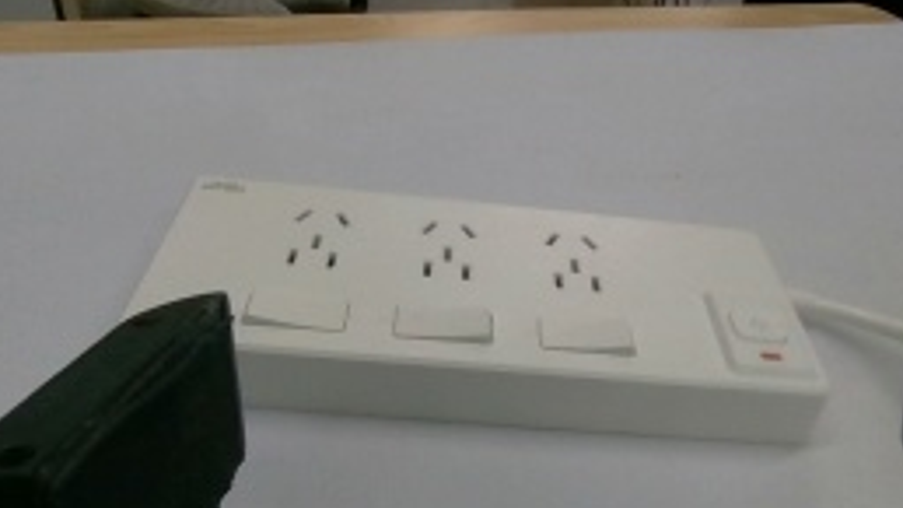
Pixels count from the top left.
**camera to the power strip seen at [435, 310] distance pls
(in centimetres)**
Roughly 23.6 cm

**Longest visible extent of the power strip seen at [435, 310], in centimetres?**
Roughly 21.1 cm

